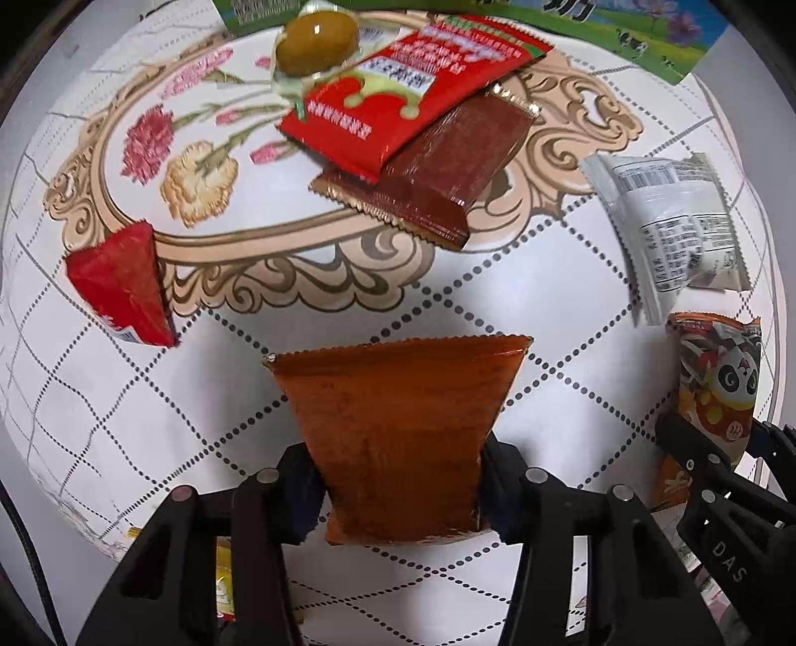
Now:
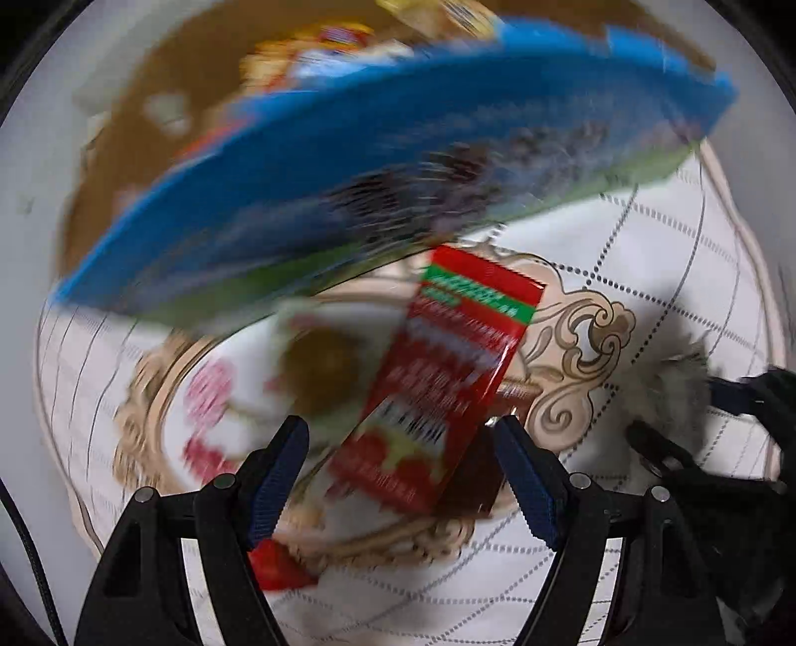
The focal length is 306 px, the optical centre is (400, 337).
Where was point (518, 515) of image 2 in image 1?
[502, 261]
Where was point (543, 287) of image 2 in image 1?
[550, 47]
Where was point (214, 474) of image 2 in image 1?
[143, 151]
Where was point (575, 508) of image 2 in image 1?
on the gripper
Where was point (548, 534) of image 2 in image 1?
on the gripper
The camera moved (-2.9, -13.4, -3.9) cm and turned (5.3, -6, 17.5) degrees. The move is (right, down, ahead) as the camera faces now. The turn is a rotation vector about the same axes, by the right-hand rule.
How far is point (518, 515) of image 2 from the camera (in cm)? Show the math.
Match in image 1: (502, 261)
Lens distortion: too large to triangulate
Depth ≈ 14.5 cm
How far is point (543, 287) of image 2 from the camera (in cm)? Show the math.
Match in image 1: (550, 47)
Lens distortion: too large to triangulate
Depth ≈ 13.7 cm
